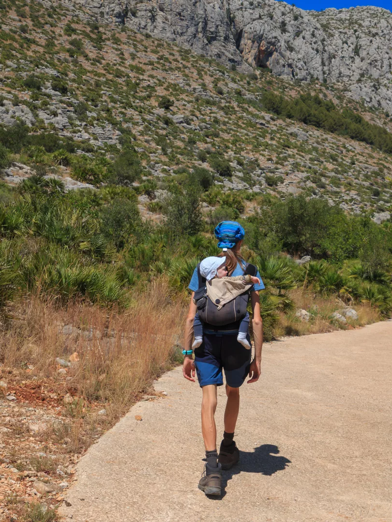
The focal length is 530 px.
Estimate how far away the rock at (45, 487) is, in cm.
375.4
